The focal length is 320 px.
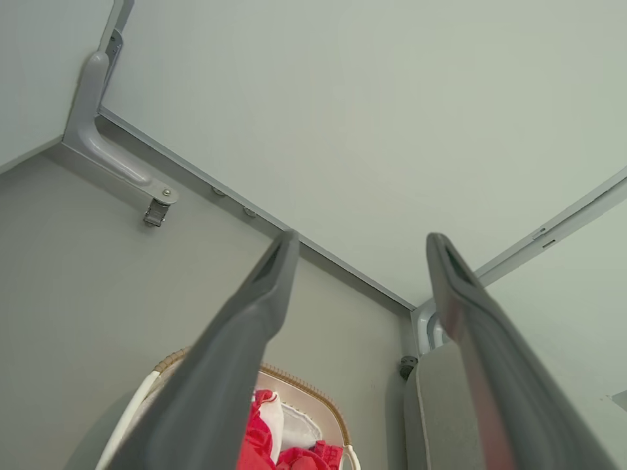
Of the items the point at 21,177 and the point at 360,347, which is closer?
the point at 21,177

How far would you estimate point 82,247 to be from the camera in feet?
1.917

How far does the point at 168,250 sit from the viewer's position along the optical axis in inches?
26.68

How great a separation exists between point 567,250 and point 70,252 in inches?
43.23

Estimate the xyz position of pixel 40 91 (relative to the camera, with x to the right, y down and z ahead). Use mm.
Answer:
(-378, -199, 462)

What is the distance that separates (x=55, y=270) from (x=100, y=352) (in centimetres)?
15.2

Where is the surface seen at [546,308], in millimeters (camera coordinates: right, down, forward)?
(720, 230, 905)

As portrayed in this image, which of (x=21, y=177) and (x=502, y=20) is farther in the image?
(x=21, y=177)

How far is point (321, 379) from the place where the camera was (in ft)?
2.284

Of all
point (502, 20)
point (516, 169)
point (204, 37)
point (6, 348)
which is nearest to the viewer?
point (6, 348)

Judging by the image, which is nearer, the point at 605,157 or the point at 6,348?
the point at 6,348

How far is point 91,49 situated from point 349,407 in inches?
31.44

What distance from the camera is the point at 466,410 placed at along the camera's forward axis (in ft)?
1.842

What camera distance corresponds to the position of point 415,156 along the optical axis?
66.8cm

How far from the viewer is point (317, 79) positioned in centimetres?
60.1

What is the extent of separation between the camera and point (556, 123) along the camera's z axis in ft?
1.918

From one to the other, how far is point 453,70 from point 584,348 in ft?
3.550

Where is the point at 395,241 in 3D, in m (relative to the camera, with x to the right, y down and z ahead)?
(0.215, 0.017, 0.814)

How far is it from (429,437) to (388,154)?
577mm

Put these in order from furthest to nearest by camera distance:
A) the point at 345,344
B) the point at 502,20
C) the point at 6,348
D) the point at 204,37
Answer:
1. the point at 345,344
2. the point at 204,37
3. the point at 502,20
4. the point at 6,348

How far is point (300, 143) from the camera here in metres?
0.685

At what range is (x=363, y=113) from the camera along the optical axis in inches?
24.76

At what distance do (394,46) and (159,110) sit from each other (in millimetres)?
486
